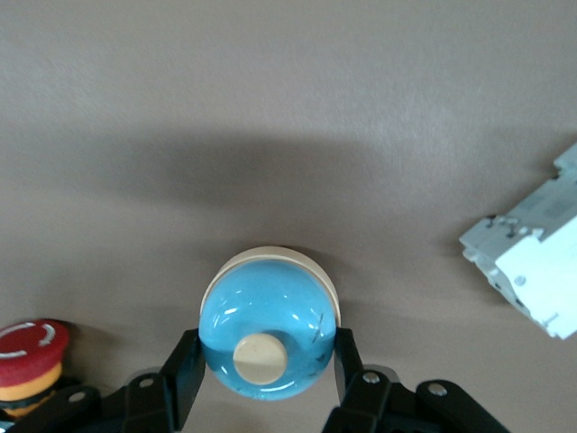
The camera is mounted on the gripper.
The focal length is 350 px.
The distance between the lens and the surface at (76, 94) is 6 in.
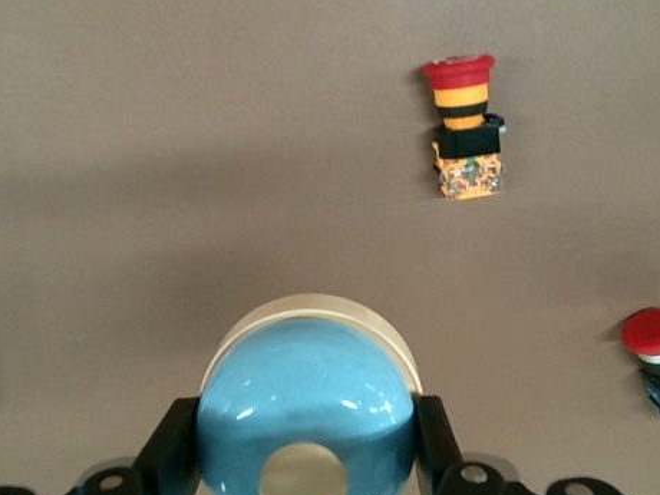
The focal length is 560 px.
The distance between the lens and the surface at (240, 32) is 12 in.
